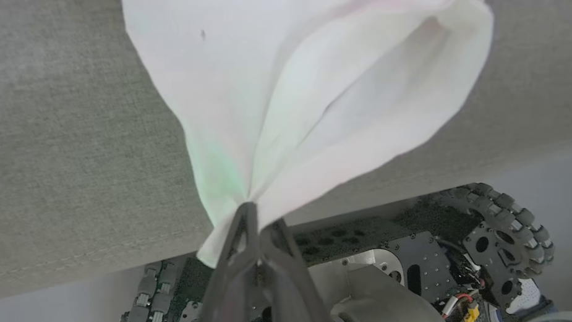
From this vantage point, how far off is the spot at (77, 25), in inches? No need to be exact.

Roughly 4 in from the viewpoint.

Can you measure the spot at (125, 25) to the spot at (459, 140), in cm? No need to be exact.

Straight line: 18 cm.

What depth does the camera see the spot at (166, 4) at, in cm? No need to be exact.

It's roughly 11 cm from the lens.

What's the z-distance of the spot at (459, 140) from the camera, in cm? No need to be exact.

Approximately 18 cm.

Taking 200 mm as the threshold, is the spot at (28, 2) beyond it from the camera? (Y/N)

N.

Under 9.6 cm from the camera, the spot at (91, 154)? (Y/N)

N.

